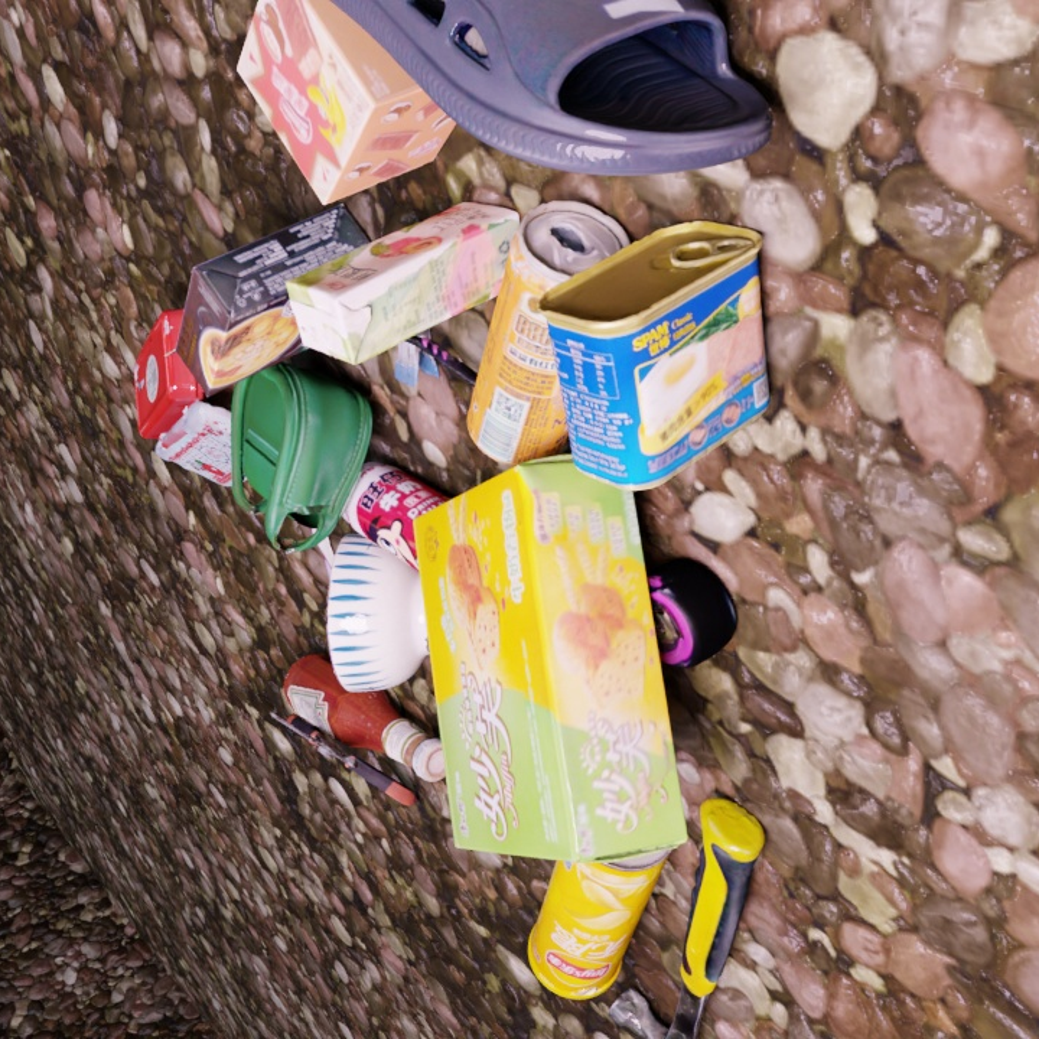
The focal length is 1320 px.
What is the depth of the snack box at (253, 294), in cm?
86.4
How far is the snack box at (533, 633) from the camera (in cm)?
74.7
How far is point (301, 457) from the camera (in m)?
0.896
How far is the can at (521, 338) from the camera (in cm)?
68.8
